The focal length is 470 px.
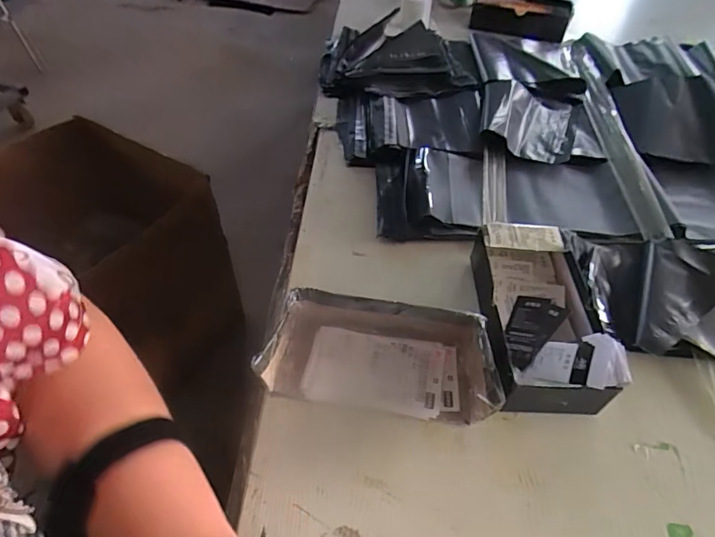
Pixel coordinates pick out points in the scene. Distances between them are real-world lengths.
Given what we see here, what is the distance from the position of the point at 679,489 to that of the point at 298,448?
361 mm

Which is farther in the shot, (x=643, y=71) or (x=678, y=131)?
(x=643, y=71)

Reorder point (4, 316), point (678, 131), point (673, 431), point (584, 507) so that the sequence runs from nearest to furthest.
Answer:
point (4, 316), point (584, 507), point (673, 431), point (678, 131)

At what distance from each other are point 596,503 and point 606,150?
52.6 centimetres

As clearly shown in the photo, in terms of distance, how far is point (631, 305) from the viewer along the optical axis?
1.756 ft

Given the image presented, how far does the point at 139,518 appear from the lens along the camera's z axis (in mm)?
249

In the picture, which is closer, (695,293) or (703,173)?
(695,293)

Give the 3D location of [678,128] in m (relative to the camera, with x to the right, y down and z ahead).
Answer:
(0.542, -0.236, 0.795)

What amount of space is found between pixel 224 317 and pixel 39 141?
0.746m

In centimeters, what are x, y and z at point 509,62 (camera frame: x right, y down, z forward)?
(28.5, -38.6, 88.6)

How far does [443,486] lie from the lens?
0.434 meters

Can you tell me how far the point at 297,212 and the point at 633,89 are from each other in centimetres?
62.3

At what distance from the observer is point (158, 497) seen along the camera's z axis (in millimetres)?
260

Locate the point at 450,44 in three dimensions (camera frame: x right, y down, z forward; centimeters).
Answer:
(18.6, -44.6, 94.1)

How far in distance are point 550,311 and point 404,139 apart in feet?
1.182

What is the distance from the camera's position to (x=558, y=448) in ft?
1.506

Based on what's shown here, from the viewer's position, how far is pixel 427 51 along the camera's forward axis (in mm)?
897

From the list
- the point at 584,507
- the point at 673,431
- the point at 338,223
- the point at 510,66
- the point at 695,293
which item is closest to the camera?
the point at 584,507

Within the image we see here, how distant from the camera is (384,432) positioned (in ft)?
1.530

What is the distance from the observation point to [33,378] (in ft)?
0.931

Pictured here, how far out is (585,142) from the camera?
2.410 feet

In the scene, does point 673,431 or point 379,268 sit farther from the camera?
point 379,268

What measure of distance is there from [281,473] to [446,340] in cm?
21.9
